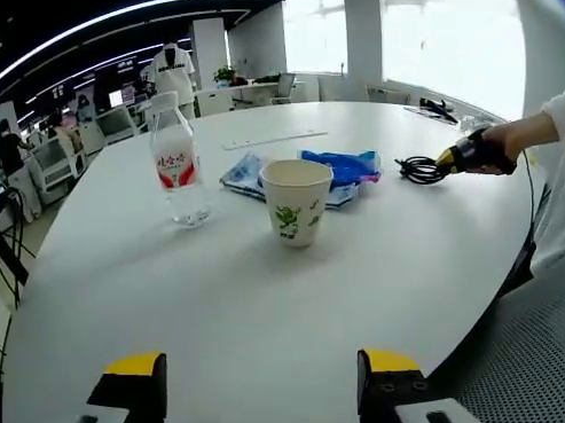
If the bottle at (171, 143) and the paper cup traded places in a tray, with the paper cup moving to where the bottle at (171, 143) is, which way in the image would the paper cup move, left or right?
Left.
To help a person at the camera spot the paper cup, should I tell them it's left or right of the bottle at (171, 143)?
Right.
